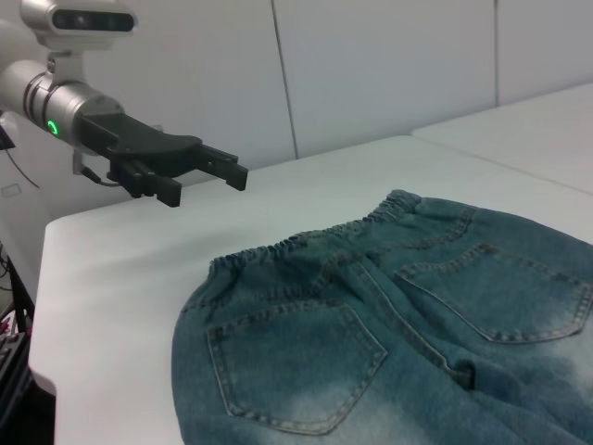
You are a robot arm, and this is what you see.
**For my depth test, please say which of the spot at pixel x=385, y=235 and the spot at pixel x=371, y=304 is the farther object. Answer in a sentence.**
Between the spot at pixel x=385, y=235 and the spot at pixel x=371, y=304, the more distant from the lens is the spot at pixel x=385, y=235.

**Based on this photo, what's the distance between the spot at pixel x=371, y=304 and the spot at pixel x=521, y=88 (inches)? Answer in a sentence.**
The distance separating the spot at pixel x=371, y=304 and the spot at pixel x=521, y=88 is roughly 27.7 inches.

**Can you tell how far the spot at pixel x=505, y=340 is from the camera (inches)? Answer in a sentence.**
Seen from the camera, the spot at pixel x=505, y=340 lies at a depth of 15.4 inches.

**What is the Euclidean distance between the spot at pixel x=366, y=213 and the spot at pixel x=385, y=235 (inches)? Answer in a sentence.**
The real-world distance between the spot at pixel x=366, y=213 and the spot at pixel x=385, y=235 is approximately 3.4 inches.

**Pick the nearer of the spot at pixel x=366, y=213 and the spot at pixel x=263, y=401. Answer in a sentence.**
Looking at the spot at pixel x=366, y=213 and the spot at pixel x=263, y=401, what sits nearer the lens is the spot at pixel x=263, y=401.

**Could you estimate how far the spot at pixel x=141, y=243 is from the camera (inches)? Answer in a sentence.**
In camera coordinates, the spot at pixel x=141, y=243 has a depth of 26.3 inches.

